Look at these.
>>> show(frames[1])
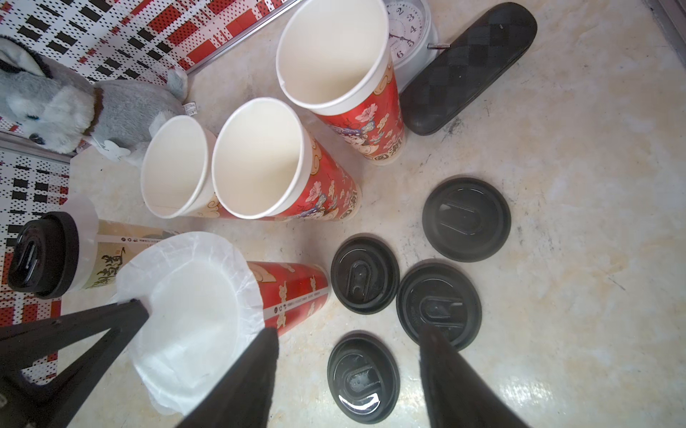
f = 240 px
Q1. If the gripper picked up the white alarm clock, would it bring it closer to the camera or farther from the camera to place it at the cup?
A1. Closer.

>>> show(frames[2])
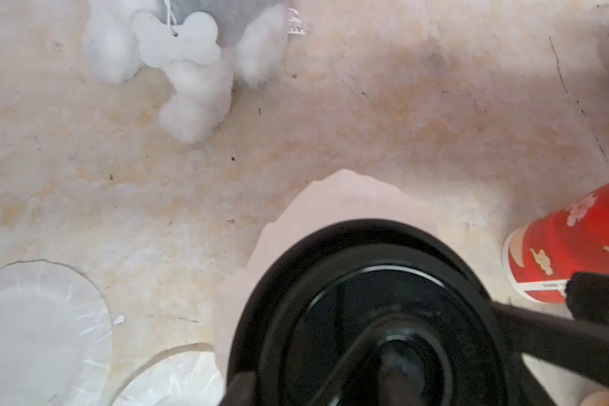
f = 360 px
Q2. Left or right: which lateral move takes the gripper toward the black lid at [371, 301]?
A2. Right.

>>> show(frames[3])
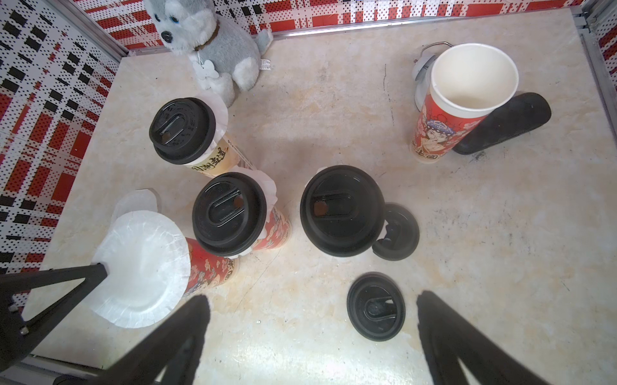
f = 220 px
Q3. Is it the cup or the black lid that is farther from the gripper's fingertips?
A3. The cup.

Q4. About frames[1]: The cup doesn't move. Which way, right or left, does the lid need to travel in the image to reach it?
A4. Left.

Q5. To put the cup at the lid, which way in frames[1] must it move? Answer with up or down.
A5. Down.

